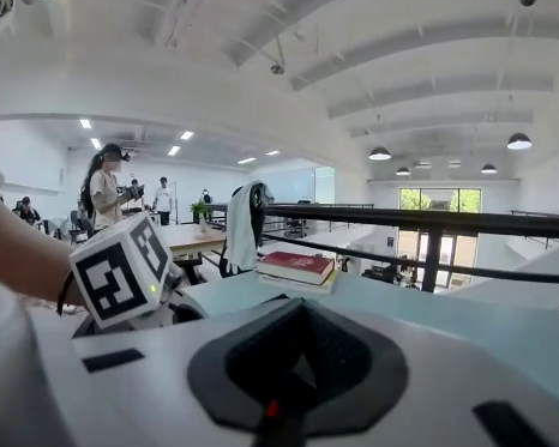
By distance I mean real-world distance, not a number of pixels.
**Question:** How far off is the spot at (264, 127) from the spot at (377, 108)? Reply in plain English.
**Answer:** Straight-line distance, the spot at (377, 108) to the spot at (264, 127): 2.79 metres.

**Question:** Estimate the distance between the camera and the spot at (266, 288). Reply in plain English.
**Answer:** The image puts the spot at (266, 288) at a depth of 0.62 metres.

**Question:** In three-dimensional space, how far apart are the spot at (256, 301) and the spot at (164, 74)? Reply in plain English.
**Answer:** Taking depth into account, the spot at (256, 301) and the spot at (164, 74) are 3.62 metres apart.

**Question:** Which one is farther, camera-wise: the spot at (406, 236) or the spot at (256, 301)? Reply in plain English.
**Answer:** Given the spot at (406, 236) and the spot at (256, 301), the farther one from the lens is the spot at (406, 236).

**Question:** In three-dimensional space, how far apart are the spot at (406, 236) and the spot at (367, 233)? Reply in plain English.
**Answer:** The segment joining the spot at (406, 236) and the spot at (367, 233) has a length of 1.38 metres.

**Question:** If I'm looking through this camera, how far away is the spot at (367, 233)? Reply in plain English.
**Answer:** Along the camera's viewing axis, the spot at (367, 233) is 5.70 metres out.

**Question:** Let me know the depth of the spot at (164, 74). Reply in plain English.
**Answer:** The camera sees the spot at (164, 74) at a depth of 2.24 metres.

